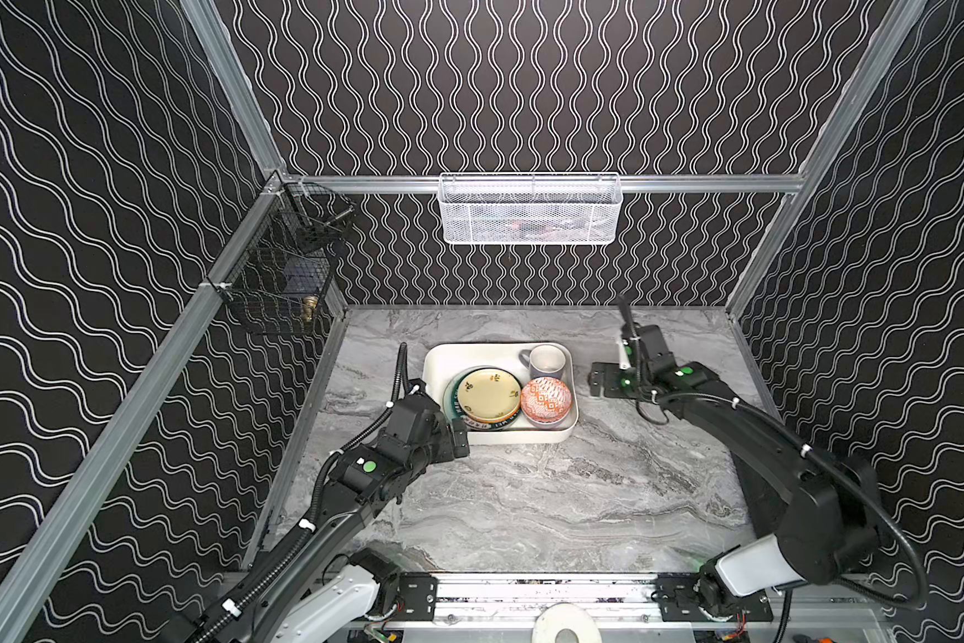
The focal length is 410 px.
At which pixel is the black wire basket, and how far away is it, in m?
(277, 282), 0.956 m
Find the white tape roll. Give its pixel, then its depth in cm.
(550, 619), 73.4 cm
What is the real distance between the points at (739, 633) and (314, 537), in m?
0.741
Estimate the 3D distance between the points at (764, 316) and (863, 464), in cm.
77.4
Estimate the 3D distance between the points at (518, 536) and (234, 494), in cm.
56.6
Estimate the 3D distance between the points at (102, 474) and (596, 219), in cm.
95.0
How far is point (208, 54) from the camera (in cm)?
74.0
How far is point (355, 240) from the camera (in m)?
1.091
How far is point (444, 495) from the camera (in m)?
0.884
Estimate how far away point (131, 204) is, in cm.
58.2
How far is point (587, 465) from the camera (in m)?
0.926
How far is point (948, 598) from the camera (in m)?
0.628
